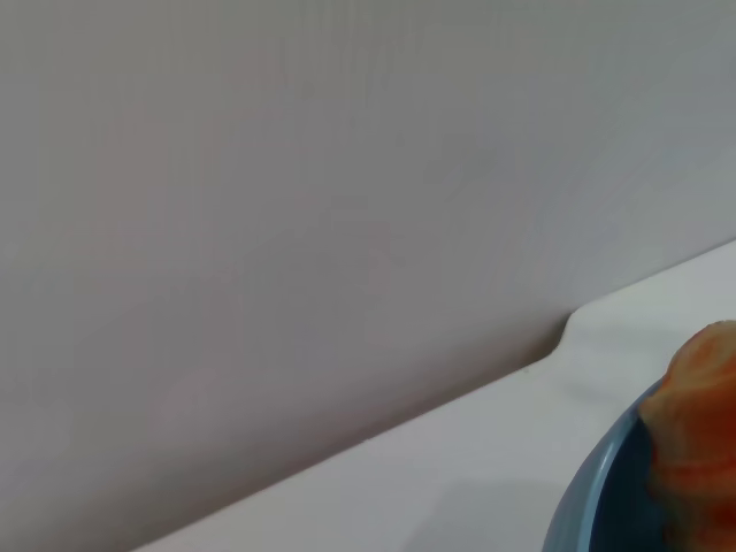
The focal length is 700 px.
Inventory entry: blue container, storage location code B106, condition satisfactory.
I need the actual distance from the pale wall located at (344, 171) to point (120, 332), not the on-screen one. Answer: approx. 4.2 inches
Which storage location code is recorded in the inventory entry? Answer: B106
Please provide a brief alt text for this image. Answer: A blue, rounded container holding an orange item rests on a white surface beside a pale wall.
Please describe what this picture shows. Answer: The picture shows a plain, pale wall meeting a white surface, with a partly visible blue, rounded container holding an orange object at the lower right.
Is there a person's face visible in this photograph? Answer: No, there is not.
